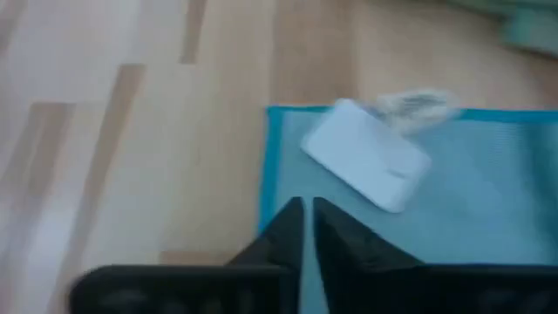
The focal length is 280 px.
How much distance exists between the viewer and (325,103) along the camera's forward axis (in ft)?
0.466

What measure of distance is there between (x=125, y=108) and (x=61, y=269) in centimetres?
7.9

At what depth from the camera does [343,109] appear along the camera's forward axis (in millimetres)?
140

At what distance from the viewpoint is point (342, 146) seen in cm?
13.3

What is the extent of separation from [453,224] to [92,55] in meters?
0.204

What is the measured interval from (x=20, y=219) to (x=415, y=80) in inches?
7.86

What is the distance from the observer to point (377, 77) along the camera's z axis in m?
0.146

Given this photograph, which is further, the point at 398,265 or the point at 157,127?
the point at 157,127

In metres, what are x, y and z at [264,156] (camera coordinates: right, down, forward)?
(-0.007, -0.001, 0.133)

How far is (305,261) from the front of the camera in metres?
0.116

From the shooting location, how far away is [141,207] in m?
0.127

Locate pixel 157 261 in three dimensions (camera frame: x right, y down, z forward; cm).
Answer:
(-5.2, 4.3, 11.8)

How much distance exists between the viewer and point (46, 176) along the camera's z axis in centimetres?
13.4

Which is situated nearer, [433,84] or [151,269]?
[151,269]

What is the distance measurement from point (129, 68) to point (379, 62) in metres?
0.136

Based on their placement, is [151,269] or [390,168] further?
[390,168]

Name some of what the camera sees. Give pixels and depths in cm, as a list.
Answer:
- white tag [366, 163]: 12.9 cm

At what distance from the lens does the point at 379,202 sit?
0.123m
